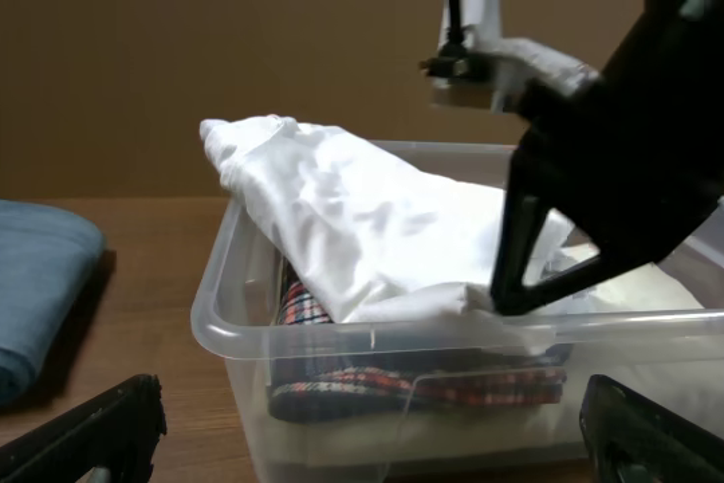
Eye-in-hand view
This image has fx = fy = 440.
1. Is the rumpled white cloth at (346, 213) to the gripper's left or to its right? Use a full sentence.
Relative to my fingers, the rumpled white cloth at (346, 213) is on my left.
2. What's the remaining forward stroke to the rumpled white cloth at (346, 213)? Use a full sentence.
The approach-axis offset between the TCP and the rumpled white cloth at (346, 213) is 0.184 m.
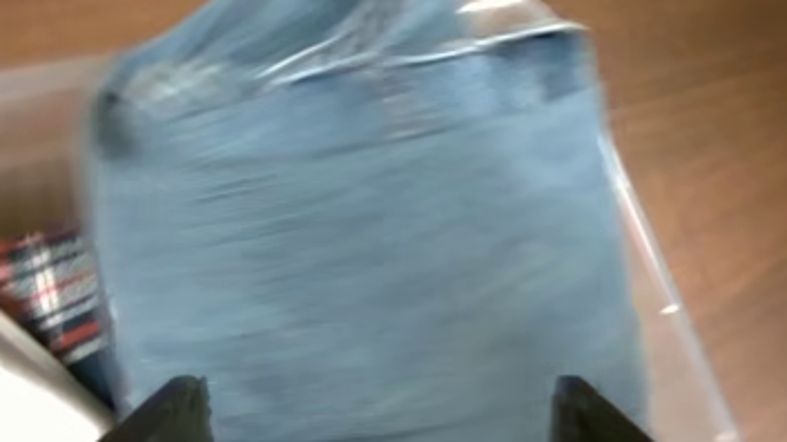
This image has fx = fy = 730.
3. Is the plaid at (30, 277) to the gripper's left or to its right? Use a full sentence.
Relative to my fingers, the plaid at (30, 277) is on my left.
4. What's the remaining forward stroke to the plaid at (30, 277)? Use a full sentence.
The approach-axis offset between the TCP and the plaid at (30, 277) is 0.116 m.
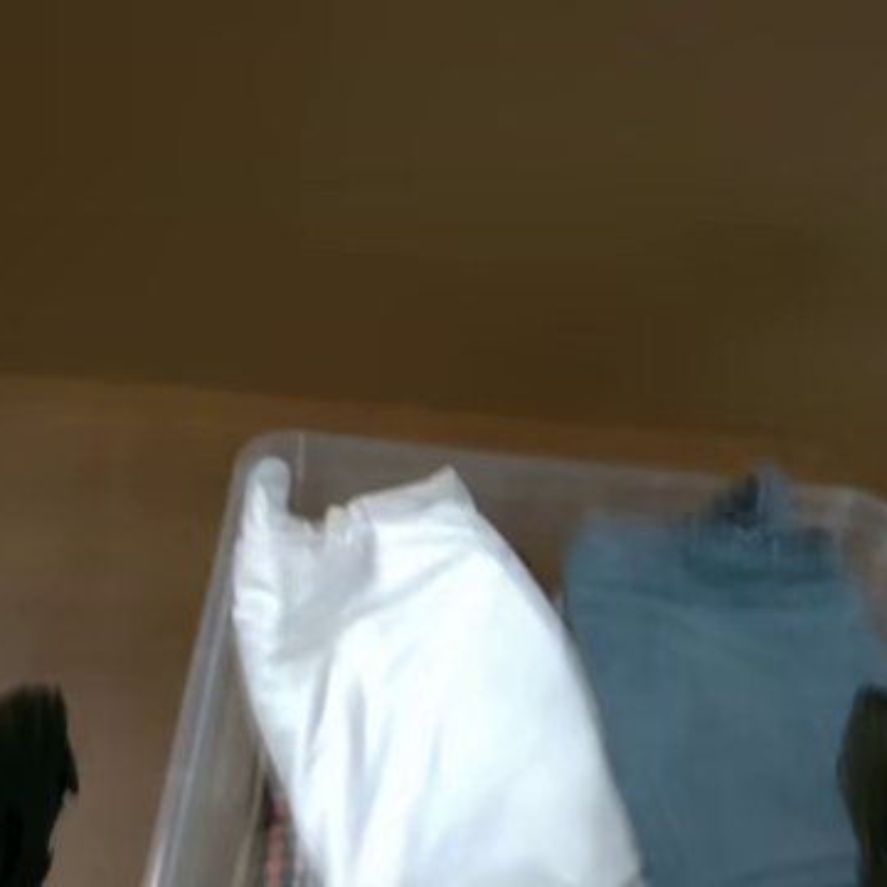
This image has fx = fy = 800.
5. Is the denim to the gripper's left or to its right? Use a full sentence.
Relative to my fingers, the denim is on my right.
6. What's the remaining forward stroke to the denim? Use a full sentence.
The approach-axis offset between the TCP and the denim is 0.236 m.
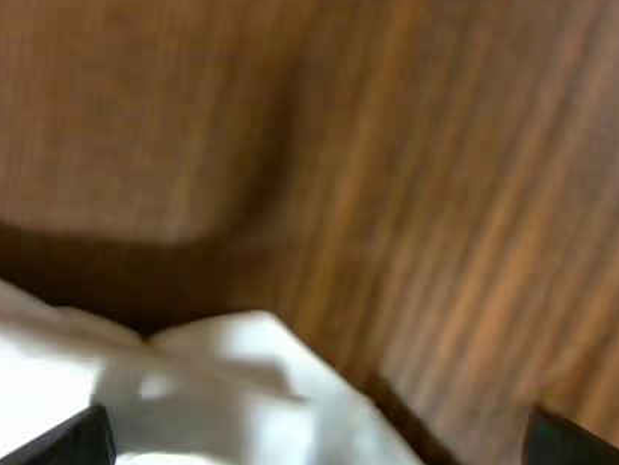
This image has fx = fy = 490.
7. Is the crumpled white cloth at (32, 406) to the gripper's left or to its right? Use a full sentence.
Relative to my fingers, the crumpled white cloth at (32, 406) is on my left.
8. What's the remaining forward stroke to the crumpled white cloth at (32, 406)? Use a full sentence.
The approach-axis offset between the TCP and the crumpled white cloth at (32, 406) is 0.006 m.
